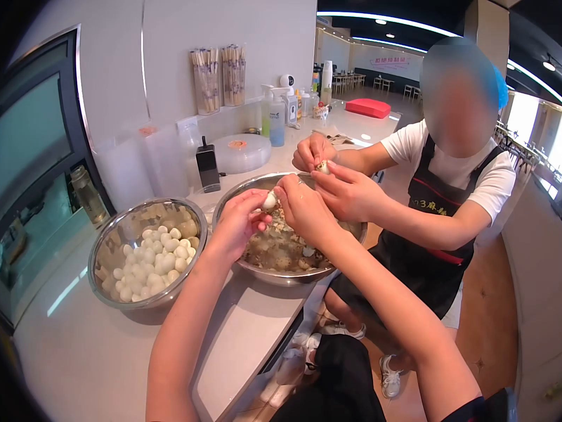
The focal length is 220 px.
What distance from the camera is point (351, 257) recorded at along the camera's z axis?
0.267 m

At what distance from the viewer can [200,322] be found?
24.8cm

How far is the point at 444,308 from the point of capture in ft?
1.706

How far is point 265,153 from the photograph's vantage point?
0.753 m

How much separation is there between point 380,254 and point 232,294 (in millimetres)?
572

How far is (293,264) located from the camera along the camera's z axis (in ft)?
1.201

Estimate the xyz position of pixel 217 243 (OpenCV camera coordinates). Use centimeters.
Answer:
(-8.2, 4.1, 26.6)

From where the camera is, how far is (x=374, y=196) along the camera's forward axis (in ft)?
1.011

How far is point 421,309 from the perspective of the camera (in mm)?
204

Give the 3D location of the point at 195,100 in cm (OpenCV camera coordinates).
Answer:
(-30.9, -38.0, 64.3)

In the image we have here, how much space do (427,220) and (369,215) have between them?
0.123 m

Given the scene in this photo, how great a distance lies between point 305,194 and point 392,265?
1.995 ft

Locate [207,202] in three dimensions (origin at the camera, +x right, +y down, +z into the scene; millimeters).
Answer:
(-201, -22, 566)

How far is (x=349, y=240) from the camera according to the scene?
0.929 ft

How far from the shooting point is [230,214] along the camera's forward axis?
11.13 inches
